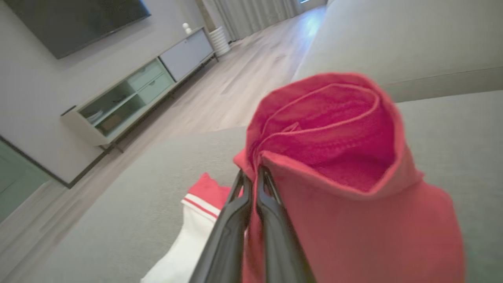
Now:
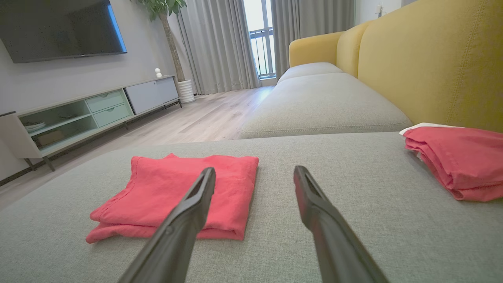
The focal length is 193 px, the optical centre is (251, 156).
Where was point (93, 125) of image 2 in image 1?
[142, 102]
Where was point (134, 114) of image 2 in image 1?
[175, 82]
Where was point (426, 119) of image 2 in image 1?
out of view
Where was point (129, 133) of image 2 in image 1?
[175, 102]
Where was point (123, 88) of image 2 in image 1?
[158, 56]
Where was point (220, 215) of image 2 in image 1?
out of view
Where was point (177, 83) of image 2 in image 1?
[209, 34]
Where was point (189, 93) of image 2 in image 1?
[223, 43]
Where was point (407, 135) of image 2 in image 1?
out of view
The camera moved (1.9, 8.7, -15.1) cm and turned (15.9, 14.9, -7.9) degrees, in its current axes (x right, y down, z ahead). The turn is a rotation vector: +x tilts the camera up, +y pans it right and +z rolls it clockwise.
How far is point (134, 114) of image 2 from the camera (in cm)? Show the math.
Same point in image 1: (175, 82)
Lens distortion: small
With the camera's turn undone = (175, 82) rotated by (-15.9, -14.9, 7.9) degrees = (126, 119)
Shift in x = 126 - 134 = -8 px, too small to triangulate
Depth by eye ≈ 224.6 cm
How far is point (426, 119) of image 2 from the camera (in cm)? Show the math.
Same point in image 1: out of view, so can't triangulate
Depth by eye ≈ 52.0 cm
